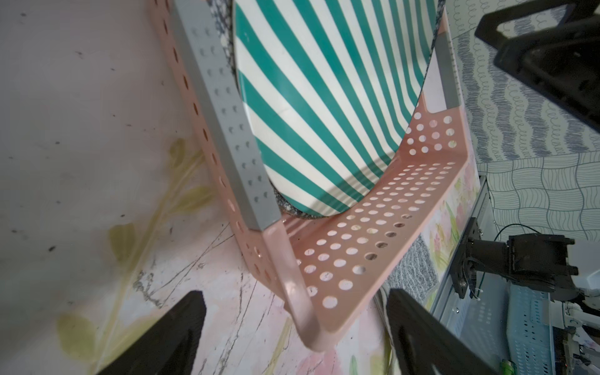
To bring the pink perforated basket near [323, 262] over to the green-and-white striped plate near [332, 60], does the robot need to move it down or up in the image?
Up.
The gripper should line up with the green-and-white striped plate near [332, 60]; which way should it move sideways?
Right.
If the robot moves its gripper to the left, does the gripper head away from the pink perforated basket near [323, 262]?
Yes.
